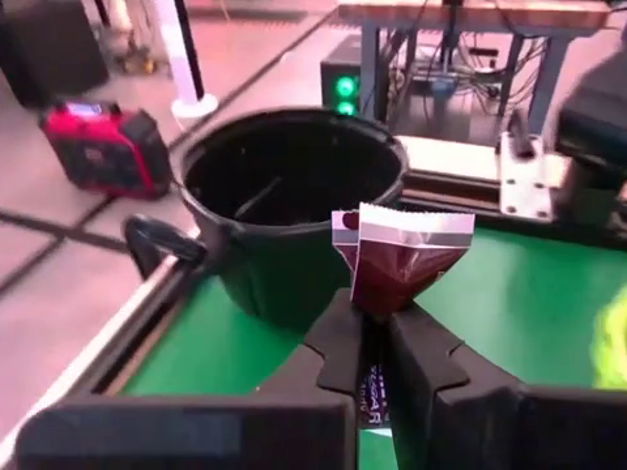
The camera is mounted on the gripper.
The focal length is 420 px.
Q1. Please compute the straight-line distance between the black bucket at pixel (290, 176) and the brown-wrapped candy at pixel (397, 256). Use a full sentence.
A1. The actual distance between the black bucket at pixel (290, 176) and the brown-wrapped candy at pixel (397, 256) is close to 1.1ft.

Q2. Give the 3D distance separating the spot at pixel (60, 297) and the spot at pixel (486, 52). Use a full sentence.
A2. The segment joining the spot at pixel (60, 297) and the spot at pixel (486, 52) has a length of 8.9ft.

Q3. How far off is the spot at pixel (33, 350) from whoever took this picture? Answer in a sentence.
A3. The camera's distance to the spot at pixel (33, 350) comes out to 4.7ft.

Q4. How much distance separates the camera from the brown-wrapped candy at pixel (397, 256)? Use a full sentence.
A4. Seen from the camera, the brown-wrapped candy at pixel (397, 256) lies at a depth of 0.3ft.

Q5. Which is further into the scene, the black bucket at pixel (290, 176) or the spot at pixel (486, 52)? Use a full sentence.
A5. When the black bucket at pixel (290, 176) and the spot at pixel (486, 52) are compared by camera distance, the farther is the spot at pixel (486, 52).

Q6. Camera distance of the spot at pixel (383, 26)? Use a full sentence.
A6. The photo places the spot at pixel (383, 26) at a depth of 4.3ft.

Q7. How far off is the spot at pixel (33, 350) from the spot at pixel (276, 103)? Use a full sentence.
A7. A string stretched from the spot at pixel (276, 103) to the spot at pixel (33, 350) would measure 6.4ft.

